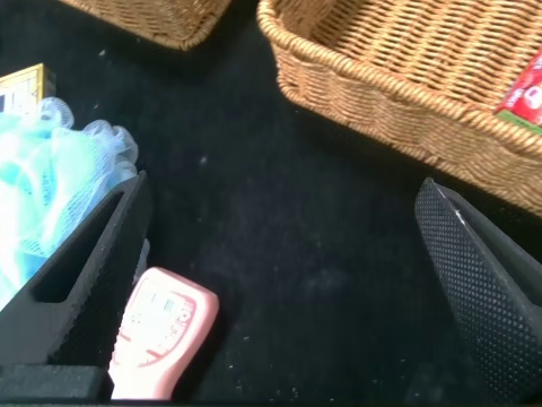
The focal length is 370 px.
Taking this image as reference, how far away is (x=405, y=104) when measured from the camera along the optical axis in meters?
0.20

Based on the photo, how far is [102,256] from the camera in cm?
8.4

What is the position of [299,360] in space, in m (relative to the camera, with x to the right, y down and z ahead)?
(0.017, 0.093, 0.218)

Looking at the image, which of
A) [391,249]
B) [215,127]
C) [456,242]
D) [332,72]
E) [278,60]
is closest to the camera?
[456,242]

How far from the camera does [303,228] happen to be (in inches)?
9.57

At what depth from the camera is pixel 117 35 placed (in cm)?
33.4

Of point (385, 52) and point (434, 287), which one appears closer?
point (434, 287)

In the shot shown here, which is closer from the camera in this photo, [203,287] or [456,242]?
[456,242]

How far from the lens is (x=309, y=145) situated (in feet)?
0.85

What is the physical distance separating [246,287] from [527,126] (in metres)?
0.19

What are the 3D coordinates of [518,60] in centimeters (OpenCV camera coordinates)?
(16.0, -9.2, 24.2)

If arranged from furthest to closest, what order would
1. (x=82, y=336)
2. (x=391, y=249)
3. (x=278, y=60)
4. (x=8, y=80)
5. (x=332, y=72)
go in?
(x=8, y=80) > (x=278, y=60) > (x=391, y=249) > (x=332, y=72) > (x=82, y=336)

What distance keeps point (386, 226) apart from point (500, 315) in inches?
5.90

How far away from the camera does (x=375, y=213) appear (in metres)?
0.24

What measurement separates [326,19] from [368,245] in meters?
0.17

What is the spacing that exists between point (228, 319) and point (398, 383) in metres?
0.11

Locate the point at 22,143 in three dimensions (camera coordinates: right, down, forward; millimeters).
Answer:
(-140, -34, 199)

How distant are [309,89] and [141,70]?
0.16 m

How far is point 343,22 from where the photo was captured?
10.94 inches

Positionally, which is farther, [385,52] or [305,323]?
[385,52]

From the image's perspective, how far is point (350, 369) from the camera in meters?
0.21

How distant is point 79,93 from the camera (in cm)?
32.1

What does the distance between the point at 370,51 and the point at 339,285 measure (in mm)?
167
